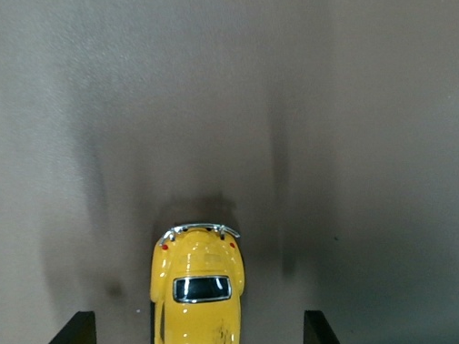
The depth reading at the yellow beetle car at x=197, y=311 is 14.6 cm.
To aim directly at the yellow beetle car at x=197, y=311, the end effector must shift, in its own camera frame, up.
